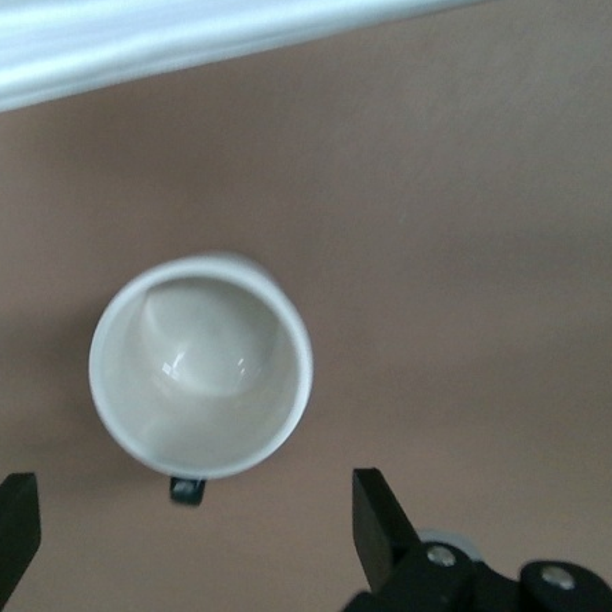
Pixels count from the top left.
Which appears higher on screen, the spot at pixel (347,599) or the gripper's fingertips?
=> In the picture, the gripper's fingertips appear higher than the spot at pixel (347,599).
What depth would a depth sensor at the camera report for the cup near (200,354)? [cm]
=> I'd estimate 30.1 cm.
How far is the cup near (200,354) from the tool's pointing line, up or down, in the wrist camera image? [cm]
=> Target offset 0.4 cm up.
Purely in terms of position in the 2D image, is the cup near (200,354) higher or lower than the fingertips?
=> The cup near (200,354) is higher in the 2D image.
